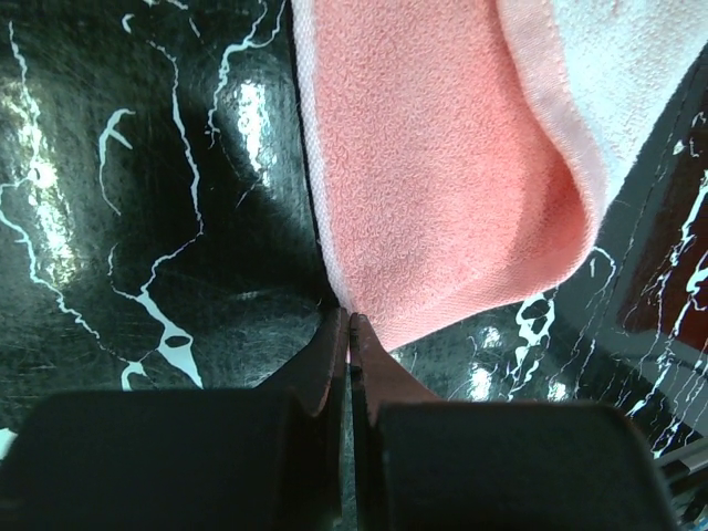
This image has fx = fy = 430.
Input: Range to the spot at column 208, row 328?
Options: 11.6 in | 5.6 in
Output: 5.6 in
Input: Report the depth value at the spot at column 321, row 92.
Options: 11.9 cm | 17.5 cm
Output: 11.9 cm
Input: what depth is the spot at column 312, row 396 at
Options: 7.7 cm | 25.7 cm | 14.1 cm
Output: 7.7 cm
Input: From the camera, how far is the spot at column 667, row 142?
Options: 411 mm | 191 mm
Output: 191 mm
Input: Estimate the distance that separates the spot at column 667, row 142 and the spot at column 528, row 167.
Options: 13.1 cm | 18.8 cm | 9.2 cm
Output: 9.2 cm
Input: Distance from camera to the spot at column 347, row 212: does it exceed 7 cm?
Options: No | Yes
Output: Yes
